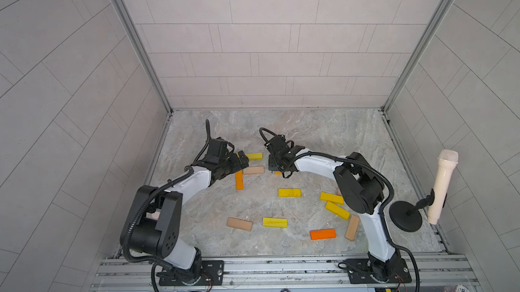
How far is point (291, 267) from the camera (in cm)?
76.2
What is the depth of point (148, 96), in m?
1.073
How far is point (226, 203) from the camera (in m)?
0.901
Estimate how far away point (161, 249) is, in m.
0.432
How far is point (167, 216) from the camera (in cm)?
44.8
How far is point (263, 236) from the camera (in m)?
0.820
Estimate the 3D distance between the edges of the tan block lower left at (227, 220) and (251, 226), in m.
0.094
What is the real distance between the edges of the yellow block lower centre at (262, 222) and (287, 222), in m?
0.093
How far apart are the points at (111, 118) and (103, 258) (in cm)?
47.0
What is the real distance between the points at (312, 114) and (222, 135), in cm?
48.3
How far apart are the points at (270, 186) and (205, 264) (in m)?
0.356
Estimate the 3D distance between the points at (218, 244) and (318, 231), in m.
0.362
